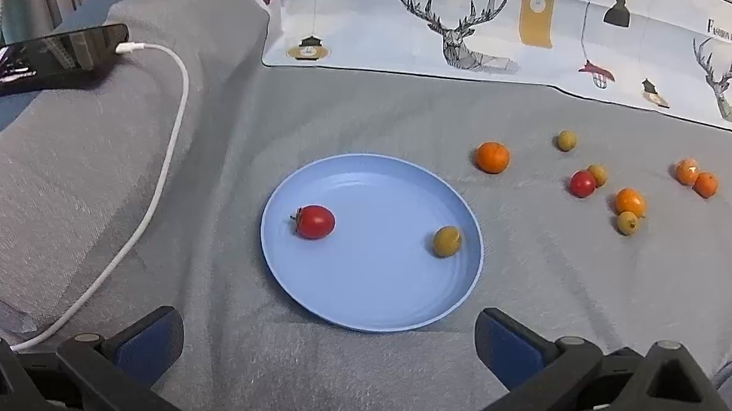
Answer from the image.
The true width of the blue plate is 19.9 centimetres.
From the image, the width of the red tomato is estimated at 3.7 centimetres.
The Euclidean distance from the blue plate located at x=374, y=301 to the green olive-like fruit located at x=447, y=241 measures 8.5 centimetres.
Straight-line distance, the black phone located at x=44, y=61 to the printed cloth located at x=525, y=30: 71.6 centimetres.
